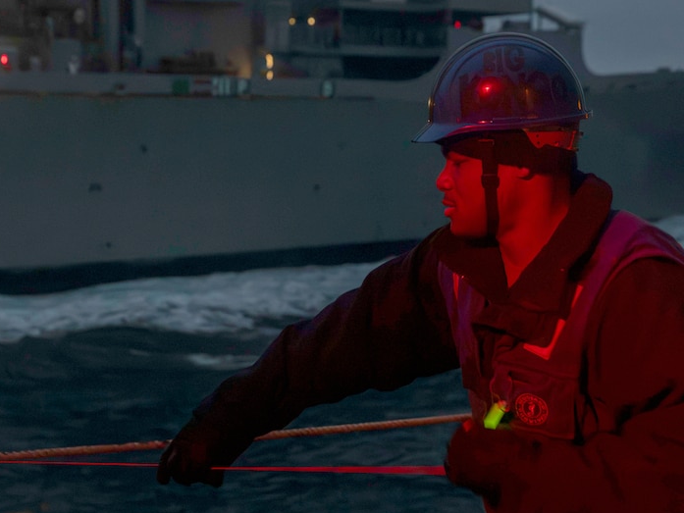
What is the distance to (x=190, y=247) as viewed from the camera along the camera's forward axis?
13.5 meters

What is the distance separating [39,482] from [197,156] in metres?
7.95

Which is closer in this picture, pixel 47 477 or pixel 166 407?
pixel 47 477

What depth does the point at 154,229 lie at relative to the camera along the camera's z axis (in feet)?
43.3

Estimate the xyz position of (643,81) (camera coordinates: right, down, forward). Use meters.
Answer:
(5.12, -2.97, 16.44)

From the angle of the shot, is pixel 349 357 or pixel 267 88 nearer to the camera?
pixel 349 357

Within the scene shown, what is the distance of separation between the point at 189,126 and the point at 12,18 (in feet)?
11.9

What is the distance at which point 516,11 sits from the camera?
15956mm

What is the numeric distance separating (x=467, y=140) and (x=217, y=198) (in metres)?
12.3

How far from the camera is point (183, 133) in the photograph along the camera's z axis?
42.9ft

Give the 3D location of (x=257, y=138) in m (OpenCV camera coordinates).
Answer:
(-1.20, -1.68, 13.54)

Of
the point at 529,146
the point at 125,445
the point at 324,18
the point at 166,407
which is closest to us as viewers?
the point at 529,146

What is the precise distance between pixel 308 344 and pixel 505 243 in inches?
16.1

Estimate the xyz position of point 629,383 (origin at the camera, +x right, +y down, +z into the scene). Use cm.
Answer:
(35, 15, 118)

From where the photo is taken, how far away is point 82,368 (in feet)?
30.4

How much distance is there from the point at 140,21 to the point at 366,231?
4658mm

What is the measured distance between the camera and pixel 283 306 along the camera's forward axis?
40.9 feet

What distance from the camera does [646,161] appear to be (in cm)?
1679

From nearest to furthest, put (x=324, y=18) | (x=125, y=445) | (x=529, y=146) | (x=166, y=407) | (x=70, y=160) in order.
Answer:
(x=529, y=146), (x=125, y=445), (x=166, y=407), (x=70, y=160), (x=324, y=18)

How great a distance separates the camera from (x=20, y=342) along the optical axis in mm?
10360

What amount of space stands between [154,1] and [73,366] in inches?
277

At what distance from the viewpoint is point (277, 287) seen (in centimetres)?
1337

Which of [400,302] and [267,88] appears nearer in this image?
[400,302]
